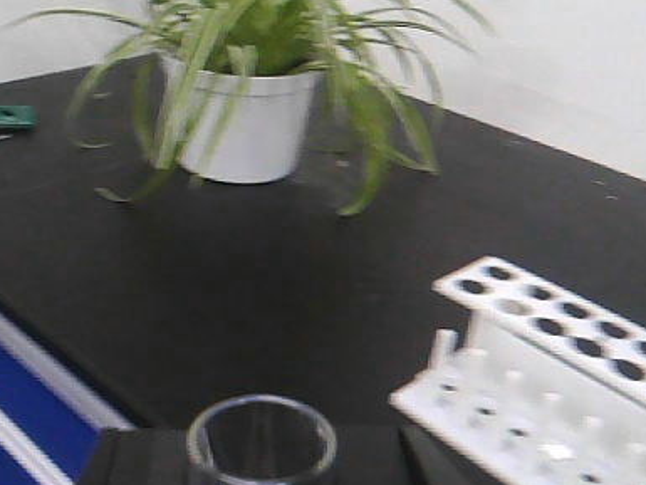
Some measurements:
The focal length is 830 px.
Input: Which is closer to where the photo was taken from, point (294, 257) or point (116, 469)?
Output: point (116, 469)
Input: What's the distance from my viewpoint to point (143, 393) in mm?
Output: 589
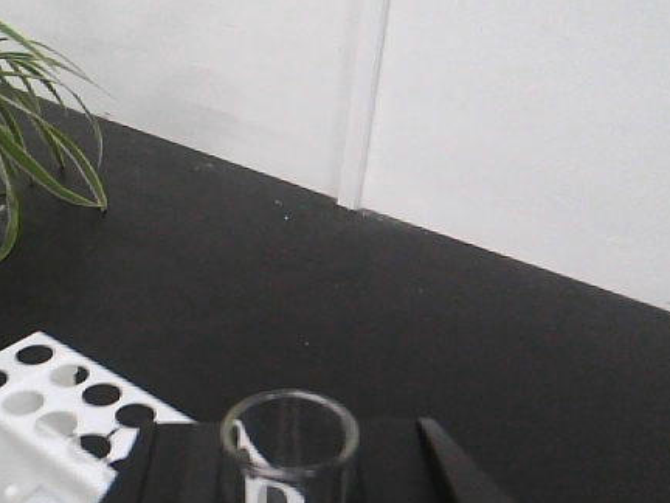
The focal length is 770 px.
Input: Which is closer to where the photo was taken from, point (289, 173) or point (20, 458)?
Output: point (20, 458)
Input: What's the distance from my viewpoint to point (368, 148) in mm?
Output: 883
